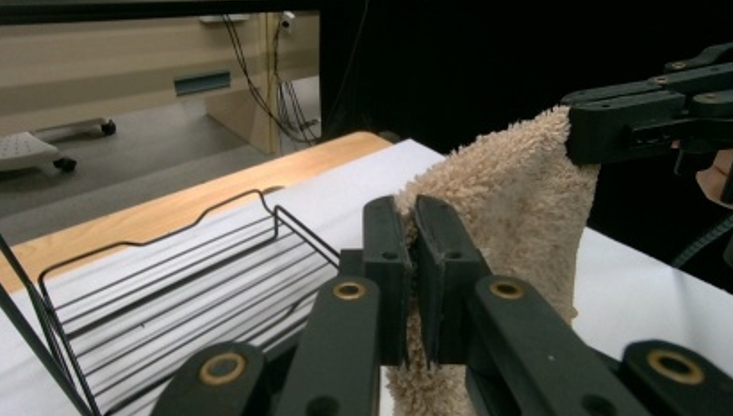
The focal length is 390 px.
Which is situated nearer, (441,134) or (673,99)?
(673,99)

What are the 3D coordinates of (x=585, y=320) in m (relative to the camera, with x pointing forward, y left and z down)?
(0.367, -0.209, 0.107)

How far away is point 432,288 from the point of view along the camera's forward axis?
8.0 centimetres

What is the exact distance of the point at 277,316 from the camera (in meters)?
0.33

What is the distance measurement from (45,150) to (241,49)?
0.81m

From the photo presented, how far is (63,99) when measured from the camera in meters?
1.12

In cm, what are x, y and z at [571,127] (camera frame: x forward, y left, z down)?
(15.2, -8.1, -3.2)

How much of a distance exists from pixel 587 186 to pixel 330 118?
1.40 meters

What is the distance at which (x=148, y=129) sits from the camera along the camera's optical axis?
1.82 metres

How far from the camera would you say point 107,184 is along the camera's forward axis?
144.1cm

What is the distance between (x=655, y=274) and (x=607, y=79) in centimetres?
76.7

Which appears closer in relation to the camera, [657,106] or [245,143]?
[657,106]

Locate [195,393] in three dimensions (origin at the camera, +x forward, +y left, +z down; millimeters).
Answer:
(51, 23, 25)

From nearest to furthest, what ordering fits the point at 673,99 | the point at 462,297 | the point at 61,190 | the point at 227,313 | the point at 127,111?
the point at 462,297 → the point at 673,99 → the point at 227,313 → the point at 127,111 → the point at 61,190

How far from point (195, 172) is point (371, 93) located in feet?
2.58

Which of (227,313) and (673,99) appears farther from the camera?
(227,313)

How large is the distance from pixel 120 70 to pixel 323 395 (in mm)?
1445

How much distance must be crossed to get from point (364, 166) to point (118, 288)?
338 mm

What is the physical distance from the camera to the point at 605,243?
0.47 meters

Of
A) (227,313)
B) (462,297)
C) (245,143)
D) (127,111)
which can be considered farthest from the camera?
(245,143)

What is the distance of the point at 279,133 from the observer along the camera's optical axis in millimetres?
1744

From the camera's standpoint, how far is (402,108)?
5.248 feet

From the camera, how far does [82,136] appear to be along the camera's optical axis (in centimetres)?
169.5
